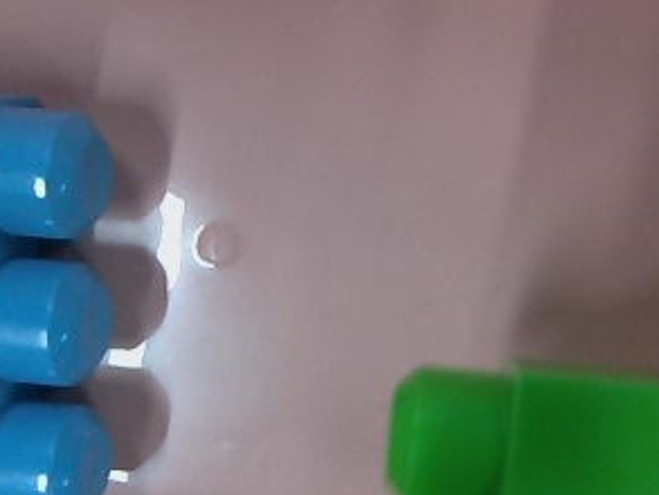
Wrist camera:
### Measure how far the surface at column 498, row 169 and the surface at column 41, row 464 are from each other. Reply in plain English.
Roughly 0.117 metres in a straight line.

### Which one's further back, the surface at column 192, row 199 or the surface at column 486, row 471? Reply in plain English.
The surface at column 192, row 199 is the more distant one.

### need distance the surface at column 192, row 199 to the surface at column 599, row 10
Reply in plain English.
0.100 metres or so.

